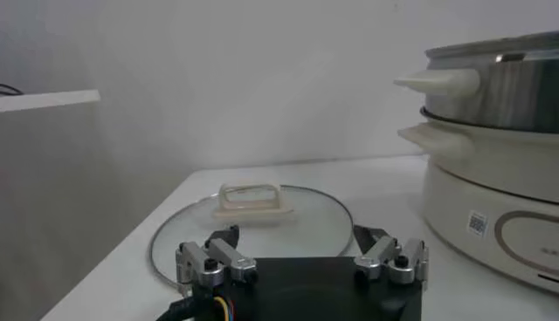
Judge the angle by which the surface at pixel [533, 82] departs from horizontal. 81°
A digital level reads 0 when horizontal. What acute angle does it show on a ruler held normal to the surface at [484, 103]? 2°
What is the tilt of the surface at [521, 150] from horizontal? 85°
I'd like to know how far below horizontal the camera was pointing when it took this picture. 16°
